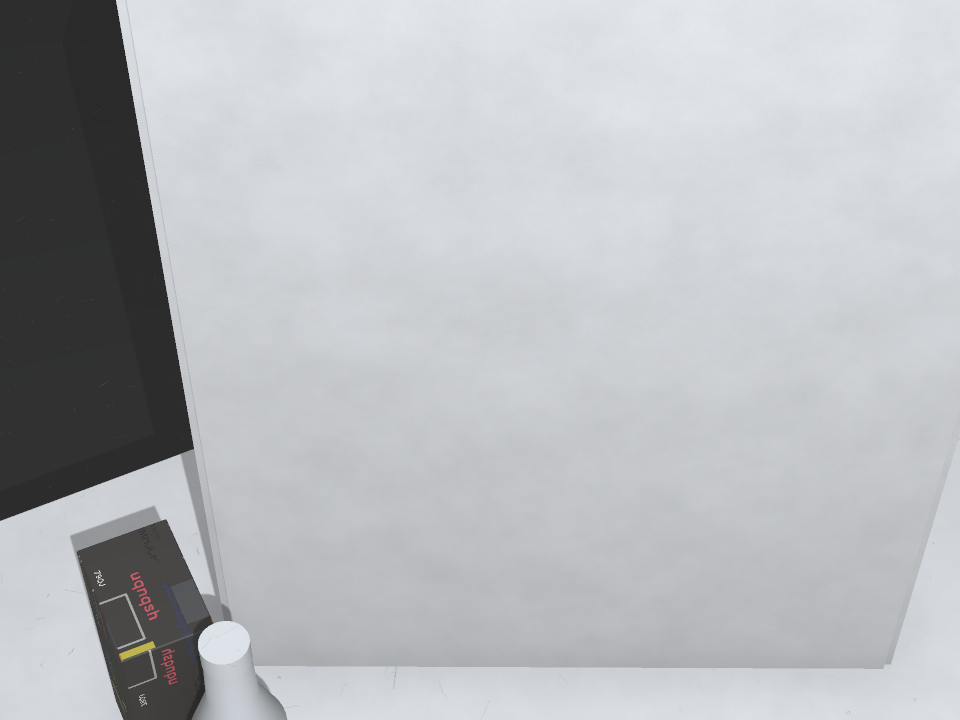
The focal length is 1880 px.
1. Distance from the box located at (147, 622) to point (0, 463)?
roughly 4.1 ft
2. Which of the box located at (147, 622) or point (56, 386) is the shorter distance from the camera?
The box located at (147, 622).
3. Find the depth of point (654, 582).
It's about 4.2 ft away.
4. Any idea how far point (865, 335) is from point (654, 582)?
~0.9 ft
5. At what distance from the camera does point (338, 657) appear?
Around 4.4 ft.
